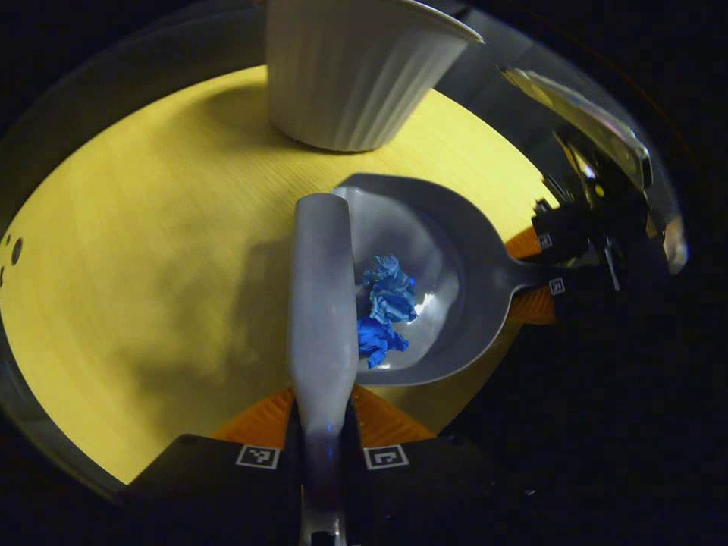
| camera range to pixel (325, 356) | 10.9 cm |
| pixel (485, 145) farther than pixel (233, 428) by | 24.3 cm |
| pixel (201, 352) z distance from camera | 17.9 cm |
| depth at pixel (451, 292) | 23.4 cm |
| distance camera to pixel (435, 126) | 30.6 cm |
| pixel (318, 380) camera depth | 10.4 cm |
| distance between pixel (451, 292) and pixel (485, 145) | 30.5 cm |
